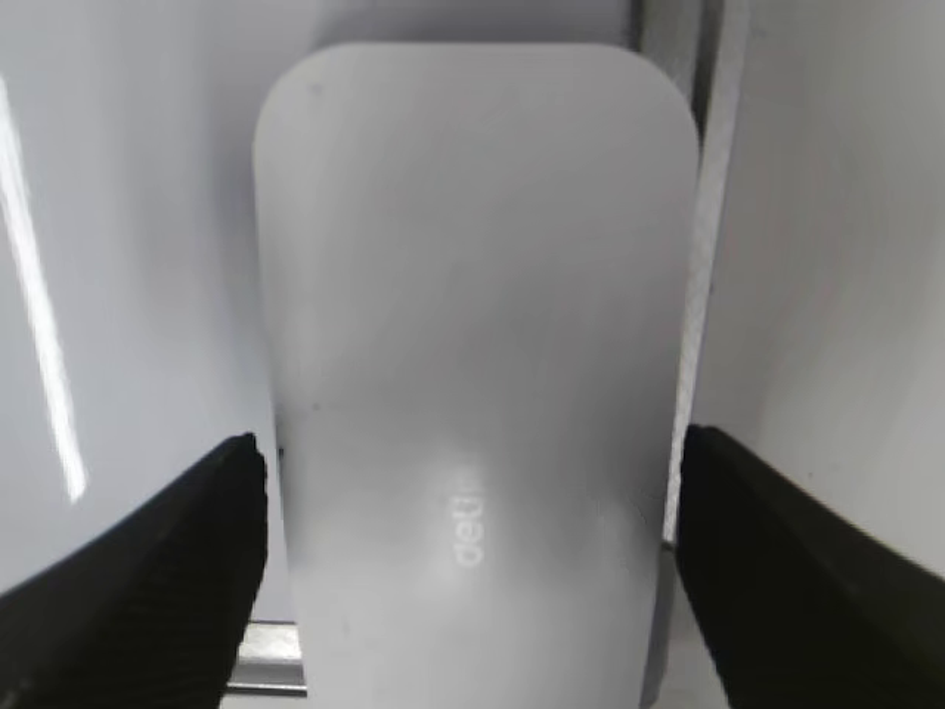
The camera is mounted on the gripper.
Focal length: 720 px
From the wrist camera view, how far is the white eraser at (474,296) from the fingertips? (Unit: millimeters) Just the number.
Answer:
33
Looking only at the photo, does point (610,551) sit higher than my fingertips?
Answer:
no
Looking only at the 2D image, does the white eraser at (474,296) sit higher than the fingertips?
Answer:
yes
